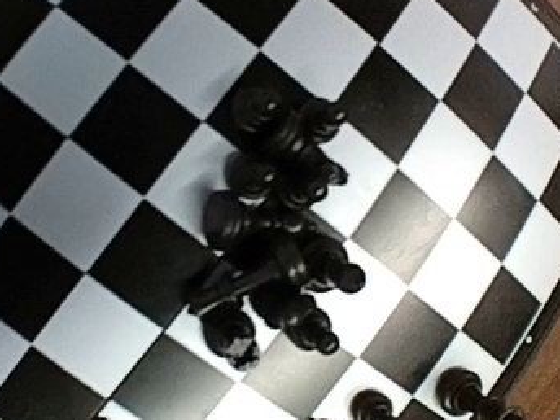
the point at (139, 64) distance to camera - 170mm
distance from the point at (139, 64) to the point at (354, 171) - 82mm
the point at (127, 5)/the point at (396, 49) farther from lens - the point at (396, 49)
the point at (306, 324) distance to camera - 182mm
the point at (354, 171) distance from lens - 192mm
